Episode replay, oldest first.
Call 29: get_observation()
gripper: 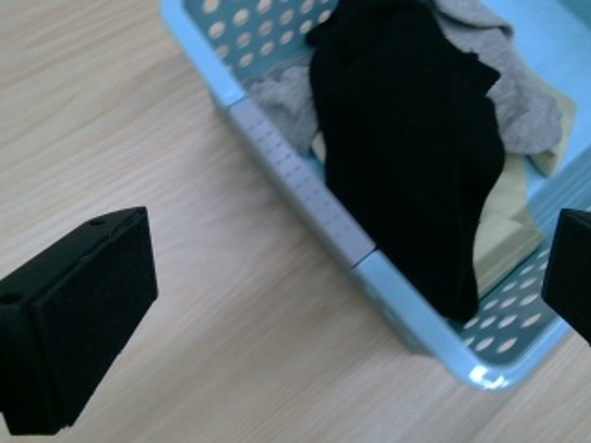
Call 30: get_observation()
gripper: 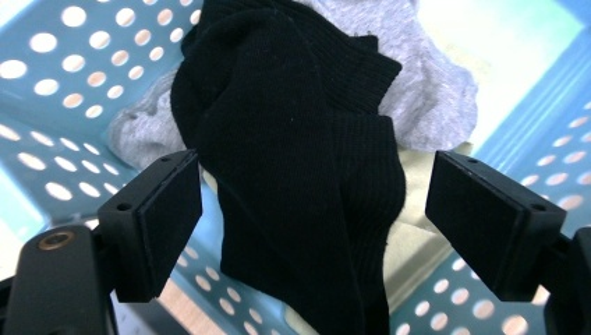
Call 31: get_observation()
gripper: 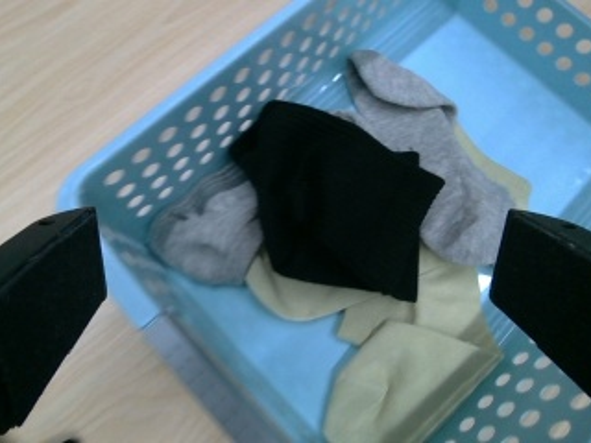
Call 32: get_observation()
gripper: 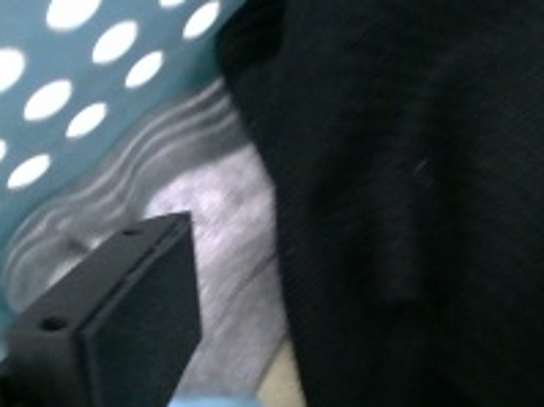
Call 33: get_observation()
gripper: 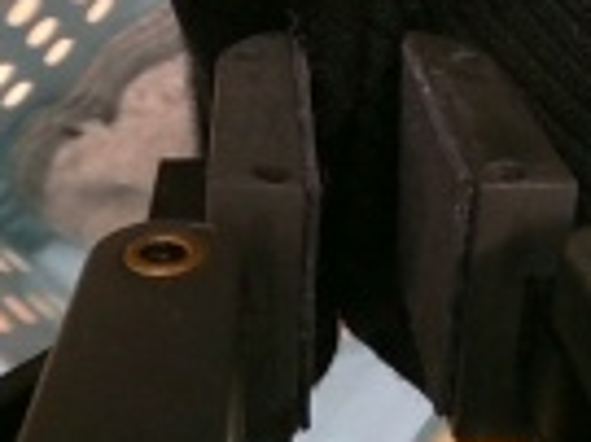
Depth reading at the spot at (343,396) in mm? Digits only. 252
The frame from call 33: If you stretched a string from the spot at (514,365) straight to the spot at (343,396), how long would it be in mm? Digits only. 172
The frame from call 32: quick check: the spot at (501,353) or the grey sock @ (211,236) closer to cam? spot at (501,353)
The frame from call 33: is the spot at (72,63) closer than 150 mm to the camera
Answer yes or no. no
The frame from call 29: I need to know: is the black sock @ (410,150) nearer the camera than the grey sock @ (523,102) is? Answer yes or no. yes
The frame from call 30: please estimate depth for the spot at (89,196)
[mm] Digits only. 122
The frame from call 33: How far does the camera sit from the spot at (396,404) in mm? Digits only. 252
